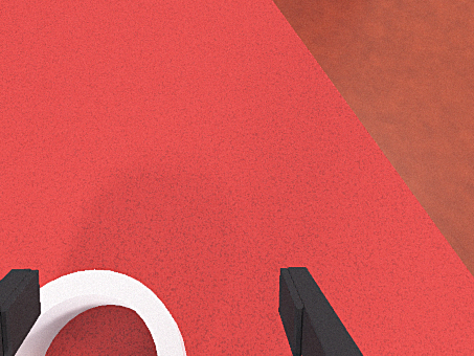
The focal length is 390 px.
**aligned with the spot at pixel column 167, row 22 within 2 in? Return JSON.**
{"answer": false}

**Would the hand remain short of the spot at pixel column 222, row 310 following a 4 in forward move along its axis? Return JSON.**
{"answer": true}

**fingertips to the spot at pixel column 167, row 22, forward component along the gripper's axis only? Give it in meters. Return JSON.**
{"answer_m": 0.298}

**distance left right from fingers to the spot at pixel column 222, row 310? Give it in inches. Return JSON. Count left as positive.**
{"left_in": -1.0}

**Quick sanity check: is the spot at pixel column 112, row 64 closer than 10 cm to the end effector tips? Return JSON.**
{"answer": false}

